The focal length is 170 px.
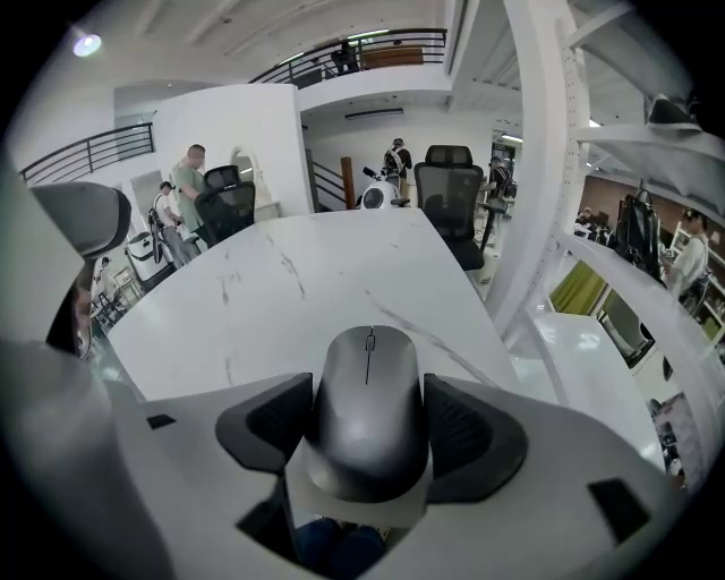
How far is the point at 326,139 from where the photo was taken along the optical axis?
3203 mm

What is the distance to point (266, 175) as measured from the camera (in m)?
1.64

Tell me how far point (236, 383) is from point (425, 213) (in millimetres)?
1394

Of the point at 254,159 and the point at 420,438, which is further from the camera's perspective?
the point at 254,159

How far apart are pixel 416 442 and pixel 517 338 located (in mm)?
1110

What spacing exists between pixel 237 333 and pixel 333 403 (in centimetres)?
14.9

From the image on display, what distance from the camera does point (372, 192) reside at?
1.22 metres

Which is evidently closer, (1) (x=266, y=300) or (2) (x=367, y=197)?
(1) (x=266, y=300)

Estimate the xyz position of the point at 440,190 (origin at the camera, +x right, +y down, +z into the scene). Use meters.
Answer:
(0.563, -0.742, 1.089)

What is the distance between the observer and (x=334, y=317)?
16.6 cm

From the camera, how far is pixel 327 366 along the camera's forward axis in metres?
0.09

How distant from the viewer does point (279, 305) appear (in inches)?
7.53

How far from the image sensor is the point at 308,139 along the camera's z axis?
10.639ft

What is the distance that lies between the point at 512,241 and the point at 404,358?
3.247ft

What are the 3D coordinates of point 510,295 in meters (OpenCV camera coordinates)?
(0.758, 0.018, 0.723)

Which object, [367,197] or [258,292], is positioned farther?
[367,197]

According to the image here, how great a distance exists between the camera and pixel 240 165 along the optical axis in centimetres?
159.5

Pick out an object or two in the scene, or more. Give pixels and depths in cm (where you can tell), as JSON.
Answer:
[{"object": "white pillar", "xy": [545, 204]}, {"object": "white marble table", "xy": [306, 283], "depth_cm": 22.3}, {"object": "grey computer mouse", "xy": [370, 407], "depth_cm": 6.9}]
